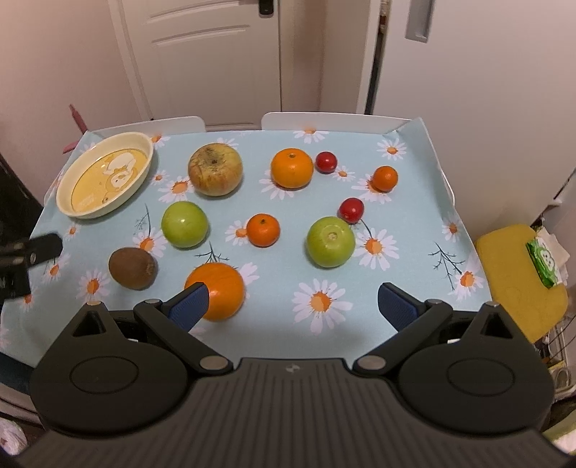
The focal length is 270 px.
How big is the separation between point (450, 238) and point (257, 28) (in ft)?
3.803

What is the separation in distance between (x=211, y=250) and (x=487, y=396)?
1.007 ft

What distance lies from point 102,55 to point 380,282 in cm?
141.2

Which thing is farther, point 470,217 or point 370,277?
point 470,217

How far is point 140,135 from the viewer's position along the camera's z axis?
40.9 centimetres

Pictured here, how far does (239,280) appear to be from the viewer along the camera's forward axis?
25.0cm

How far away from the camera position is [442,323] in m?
0.072

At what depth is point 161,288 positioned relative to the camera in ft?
0.919

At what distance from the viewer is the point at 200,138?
17.43 inches

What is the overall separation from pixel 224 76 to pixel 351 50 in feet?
2.895

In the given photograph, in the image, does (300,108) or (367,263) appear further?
(300,108)

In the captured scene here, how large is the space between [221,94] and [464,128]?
1154mm

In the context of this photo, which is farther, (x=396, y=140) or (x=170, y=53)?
(x=170, y=53)

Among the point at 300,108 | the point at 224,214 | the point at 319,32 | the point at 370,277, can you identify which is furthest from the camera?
the point at 300,108

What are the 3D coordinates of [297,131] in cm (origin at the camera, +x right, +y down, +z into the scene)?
(0.9, -16.0, 44.7)

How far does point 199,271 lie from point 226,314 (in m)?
0.049

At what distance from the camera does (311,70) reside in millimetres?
1141

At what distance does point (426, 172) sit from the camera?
1.219 ft

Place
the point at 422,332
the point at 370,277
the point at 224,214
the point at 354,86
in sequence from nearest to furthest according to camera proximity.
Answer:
1. the point at 422,332
2. the point at 370,277
3. the point at 224,214
4. the point at 354,86

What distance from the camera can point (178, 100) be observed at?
1254 mm

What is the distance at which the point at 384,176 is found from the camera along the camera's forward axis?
13.79 inches

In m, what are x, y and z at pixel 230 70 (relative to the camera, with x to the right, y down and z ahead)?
(-0.297, -0.748, 1.131)

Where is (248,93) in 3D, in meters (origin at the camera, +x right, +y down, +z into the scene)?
(-0.222, -0.664, 1.248)
